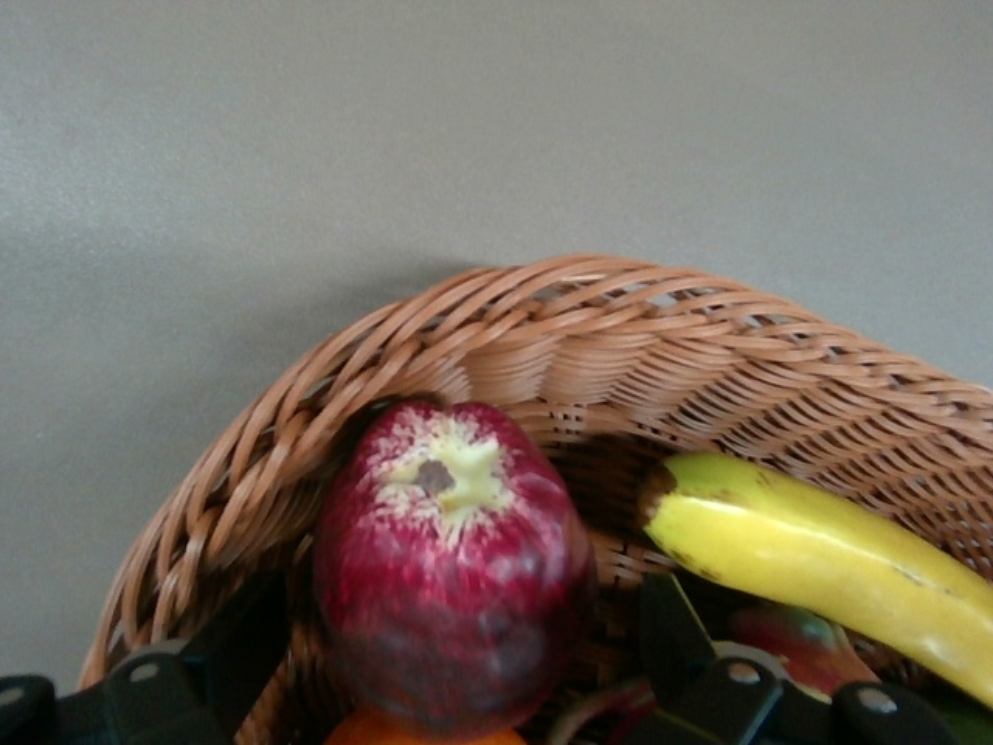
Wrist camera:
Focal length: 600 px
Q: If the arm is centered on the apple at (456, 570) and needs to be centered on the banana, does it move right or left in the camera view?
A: right
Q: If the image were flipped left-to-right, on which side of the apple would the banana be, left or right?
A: left
